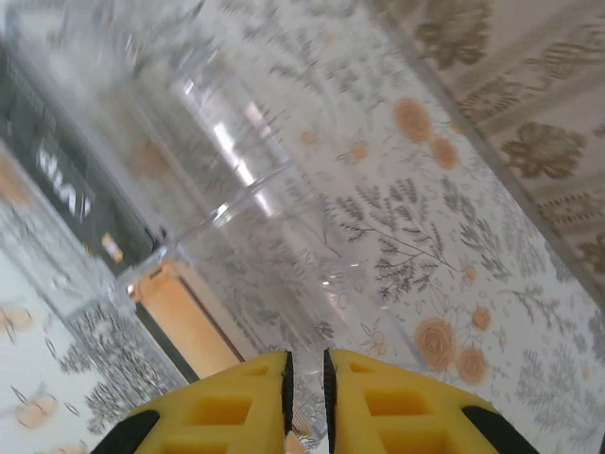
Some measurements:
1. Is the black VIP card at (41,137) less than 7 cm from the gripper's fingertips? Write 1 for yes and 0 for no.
0
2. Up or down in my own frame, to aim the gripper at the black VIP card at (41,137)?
up
